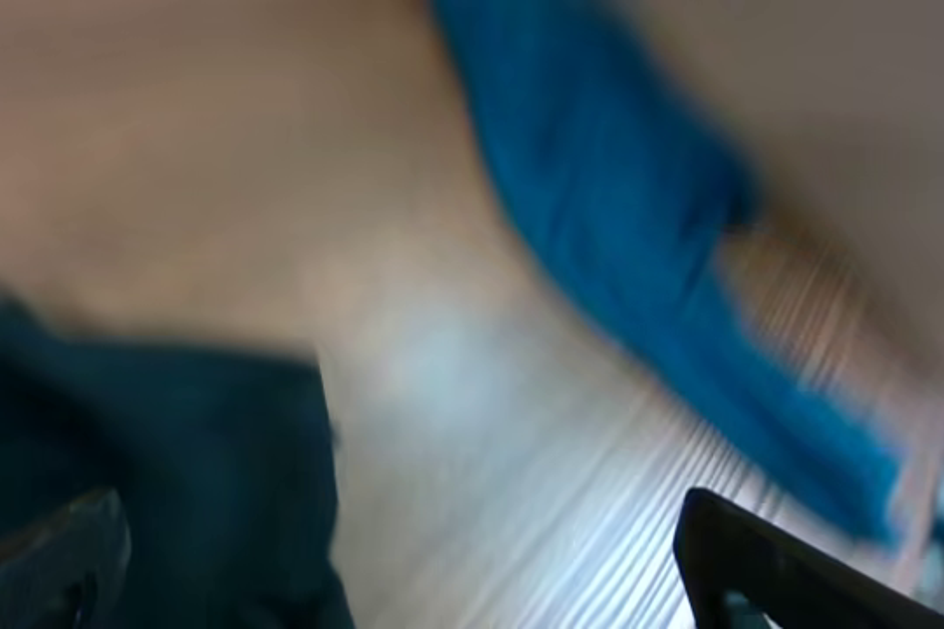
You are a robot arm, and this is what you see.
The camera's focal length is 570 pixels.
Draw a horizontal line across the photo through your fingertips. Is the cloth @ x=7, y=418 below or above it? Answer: above
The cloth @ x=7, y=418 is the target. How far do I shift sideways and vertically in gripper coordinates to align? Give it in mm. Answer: left by 179 millimetres / down by 80 millimetres
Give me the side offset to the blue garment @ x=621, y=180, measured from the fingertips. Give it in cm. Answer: right by 18.0 centimetres
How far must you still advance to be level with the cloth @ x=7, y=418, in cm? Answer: roughly 13.5 centimetres
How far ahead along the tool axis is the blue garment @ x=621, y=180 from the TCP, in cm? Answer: roughly 40.6 centimetres
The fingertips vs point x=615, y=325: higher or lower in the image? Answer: lower
